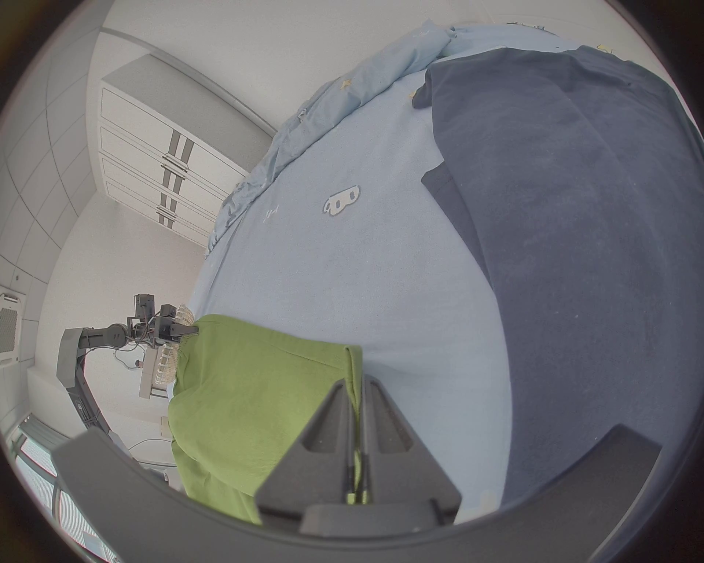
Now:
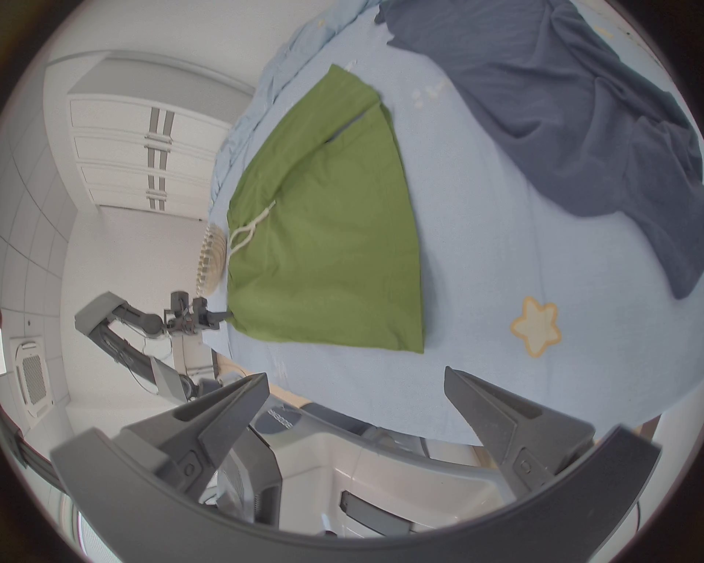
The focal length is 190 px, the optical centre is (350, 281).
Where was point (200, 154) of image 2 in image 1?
[213, 191]
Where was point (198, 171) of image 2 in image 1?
[209, 205]
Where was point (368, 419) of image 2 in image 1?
out of view
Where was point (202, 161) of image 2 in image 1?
[214, 197]
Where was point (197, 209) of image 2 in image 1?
[202, 238]
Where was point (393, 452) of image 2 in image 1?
out of view
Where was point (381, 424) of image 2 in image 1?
out of view
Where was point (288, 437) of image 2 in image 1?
out of view
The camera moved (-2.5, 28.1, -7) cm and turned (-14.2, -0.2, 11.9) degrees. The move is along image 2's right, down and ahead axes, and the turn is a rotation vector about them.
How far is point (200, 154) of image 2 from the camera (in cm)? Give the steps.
Same point in image 1: (213, 191)
Lens distortion: too large to triangulate
Depth ≈ 112.3 cm
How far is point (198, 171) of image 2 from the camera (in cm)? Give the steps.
Same point in image 1: (209, 205)
Lens distortion: too large to triangulate
Depth ≈ 128.7 cm
